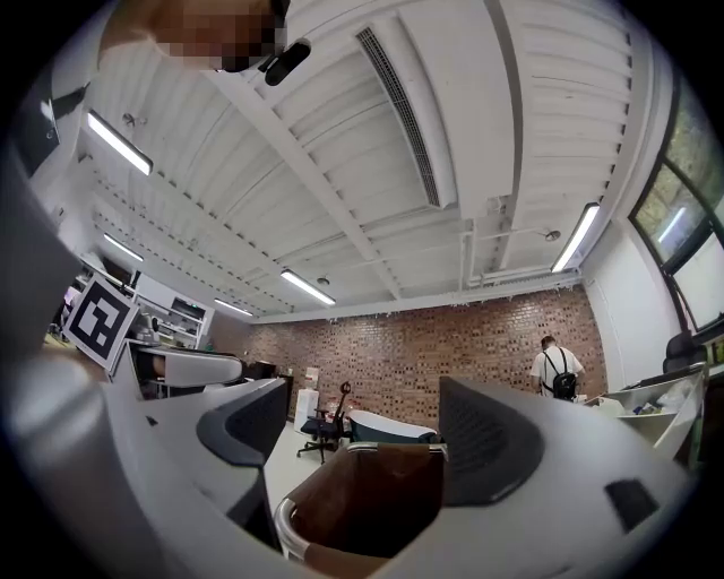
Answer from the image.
(1) How far does the green bathtub at pixel (385, 429) lie from the point of view of this shot?
(A) 1.89 m (B) 3.71 m
Solution: (A) 1.89 m
(2) Is point (344, 366) nearer the camera than point (270, 170) is?
(A) No (B) Yes
Solution: (A) No
(3) What's the camera's distance to point (393, 337)?
(A) 3.05 m (B) 4.64 m
Solution: (A) 3.05 m
